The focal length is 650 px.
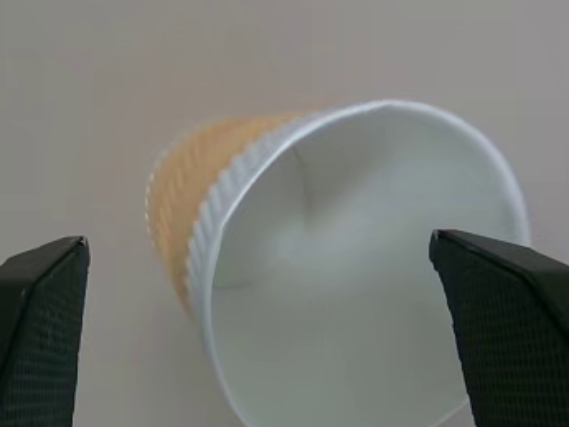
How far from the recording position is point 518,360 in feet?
0.273

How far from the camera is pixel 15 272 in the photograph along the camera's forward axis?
7.7 cm

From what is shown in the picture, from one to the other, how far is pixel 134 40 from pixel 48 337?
0.464 ft

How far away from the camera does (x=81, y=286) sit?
0.098 metres

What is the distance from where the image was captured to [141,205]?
0.210 metres

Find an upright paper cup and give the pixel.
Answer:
[340,267]

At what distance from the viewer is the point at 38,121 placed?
0.627 ft

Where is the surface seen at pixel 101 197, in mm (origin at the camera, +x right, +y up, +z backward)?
(-59, 5, -205)

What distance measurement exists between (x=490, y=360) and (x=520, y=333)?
10mm

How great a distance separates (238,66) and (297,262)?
68 mm

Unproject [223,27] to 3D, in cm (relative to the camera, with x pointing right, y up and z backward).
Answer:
(-2.0, 6.2, -21.2)

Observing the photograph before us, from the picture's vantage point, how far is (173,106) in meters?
0.209

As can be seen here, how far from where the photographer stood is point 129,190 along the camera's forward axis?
0.683ft

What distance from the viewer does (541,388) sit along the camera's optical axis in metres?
0.078
